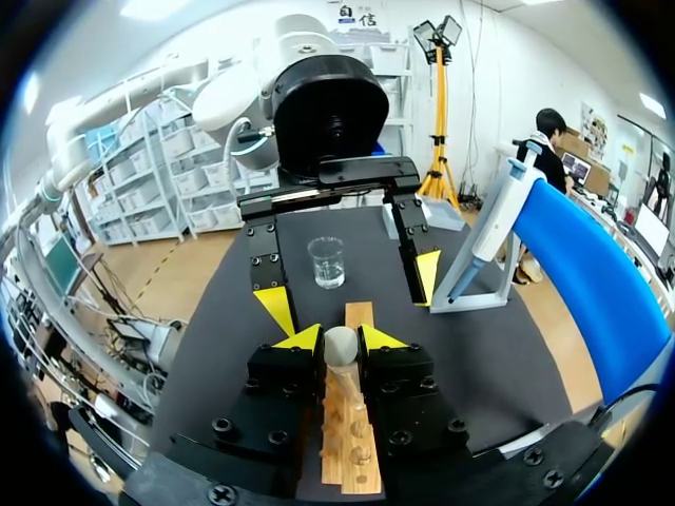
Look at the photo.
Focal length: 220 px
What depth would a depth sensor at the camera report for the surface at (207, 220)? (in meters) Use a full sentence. The camera sees the surface at (207, 220) at a depth of 1.99 m.
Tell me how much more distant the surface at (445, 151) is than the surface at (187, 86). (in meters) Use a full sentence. Depth-wise, the surface at (445, 151) exceeds the surface at (187, 86) by 1.71 m.
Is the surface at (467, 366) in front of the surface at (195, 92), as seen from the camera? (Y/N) Y
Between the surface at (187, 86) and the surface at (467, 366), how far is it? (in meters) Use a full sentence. The distance separating the surface at (467, 366) and the surface at (187, 86) is roughly 0.84 m.
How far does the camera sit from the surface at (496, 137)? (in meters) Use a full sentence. The surface at (496, 137) sits 1.92 m from the camera.
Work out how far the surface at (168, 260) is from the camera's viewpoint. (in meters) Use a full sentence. The z-distance from the camera to the surface at (168, 260) is 1.86 m.
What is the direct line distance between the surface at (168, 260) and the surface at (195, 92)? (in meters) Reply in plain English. Straight-line distance, the surface at (168, 260) to the surface at (195, 92): 2.19 m.
